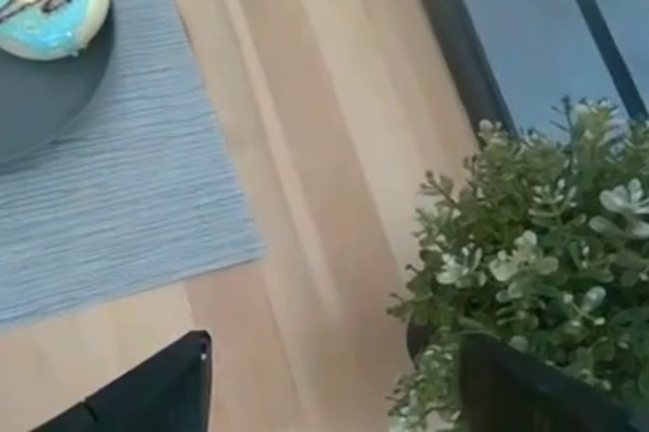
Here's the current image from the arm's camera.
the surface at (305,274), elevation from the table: 0.0 cm
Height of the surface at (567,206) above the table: 17.5 cm
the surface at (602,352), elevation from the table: 18.0 cm
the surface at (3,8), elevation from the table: 3.3 cm
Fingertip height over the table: 23.5 cm
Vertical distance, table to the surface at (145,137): 0.0 cm
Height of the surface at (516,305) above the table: 16.4 cm
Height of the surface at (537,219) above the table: 16.7 cm
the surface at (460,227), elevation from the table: 13.9 cm
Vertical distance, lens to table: 34.0 cm
